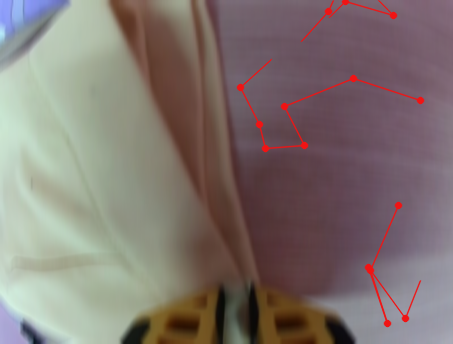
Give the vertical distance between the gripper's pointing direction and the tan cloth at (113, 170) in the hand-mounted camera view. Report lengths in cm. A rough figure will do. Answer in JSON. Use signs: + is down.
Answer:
{"down_cm": -5}
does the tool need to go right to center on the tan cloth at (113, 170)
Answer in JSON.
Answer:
{"answer": false}
